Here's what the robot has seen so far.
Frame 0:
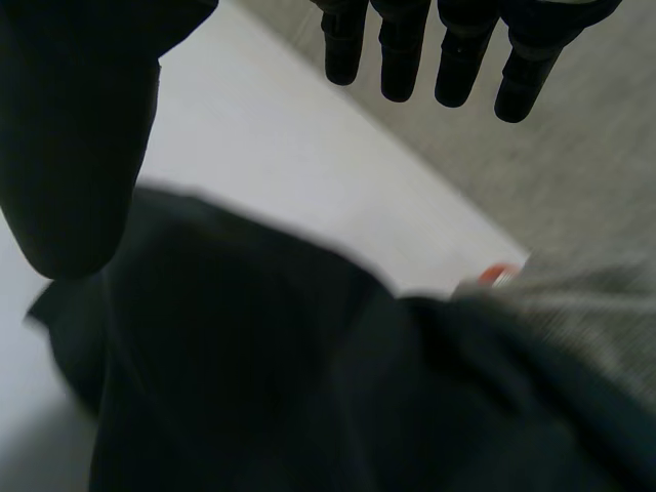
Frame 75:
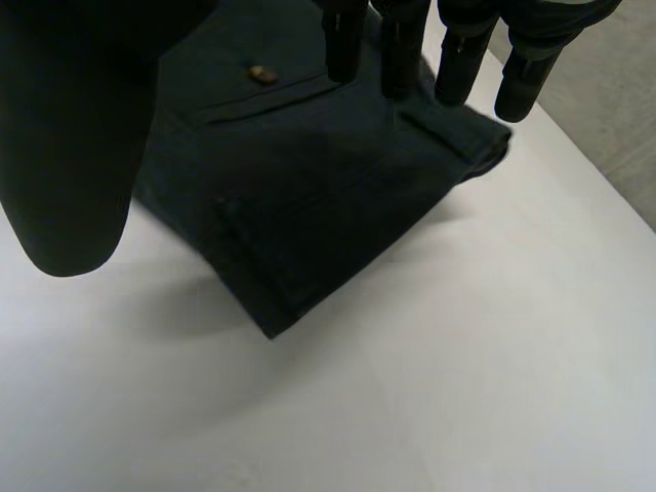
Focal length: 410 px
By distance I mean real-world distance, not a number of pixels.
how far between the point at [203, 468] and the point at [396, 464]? 8.8 cm
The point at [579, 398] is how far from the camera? 25.8 cm
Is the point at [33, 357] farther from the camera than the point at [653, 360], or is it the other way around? The point at [653, 360]
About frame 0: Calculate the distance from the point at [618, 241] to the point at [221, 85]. 62.9 cm
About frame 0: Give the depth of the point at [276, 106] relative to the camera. 52.8 cm
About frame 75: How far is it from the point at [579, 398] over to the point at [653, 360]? 12.1 cm
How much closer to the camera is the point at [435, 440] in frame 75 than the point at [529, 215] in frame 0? 46.6 cm
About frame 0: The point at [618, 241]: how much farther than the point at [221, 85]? 13.7 cm
